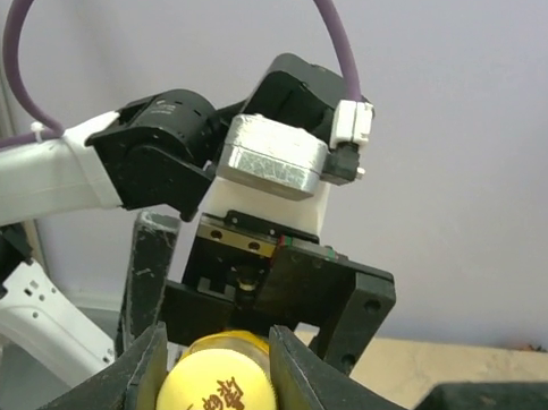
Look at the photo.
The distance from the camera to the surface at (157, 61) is 0.619 m.
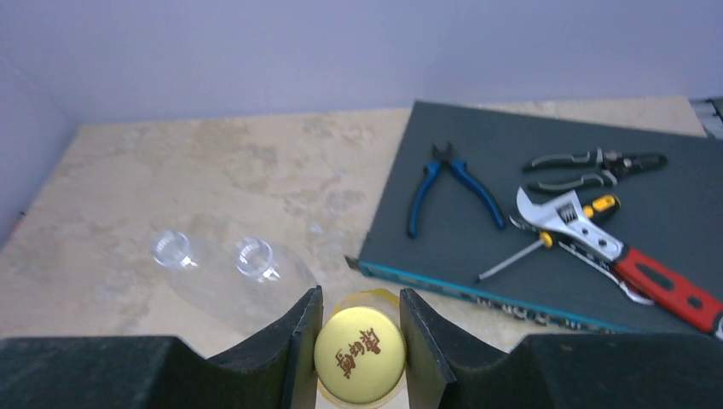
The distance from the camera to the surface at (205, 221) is 0.579 m.
